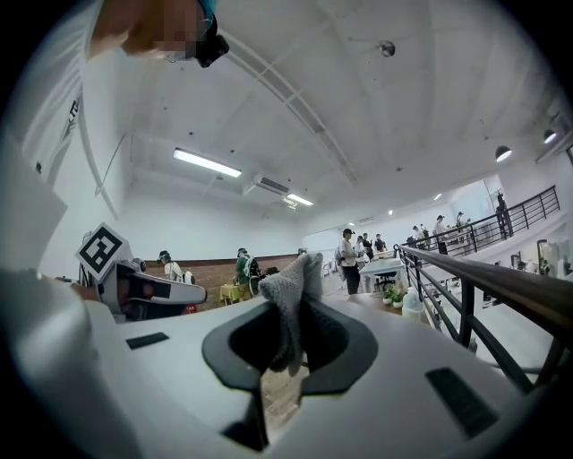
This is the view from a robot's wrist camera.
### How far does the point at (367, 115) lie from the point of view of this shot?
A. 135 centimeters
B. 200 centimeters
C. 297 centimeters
B.

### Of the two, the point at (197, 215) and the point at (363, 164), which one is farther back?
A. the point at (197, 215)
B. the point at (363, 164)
B.

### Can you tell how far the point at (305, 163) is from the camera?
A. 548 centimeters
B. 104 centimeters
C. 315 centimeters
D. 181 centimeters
C.

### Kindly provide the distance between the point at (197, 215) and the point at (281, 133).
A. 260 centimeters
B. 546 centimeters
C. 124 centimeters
A.

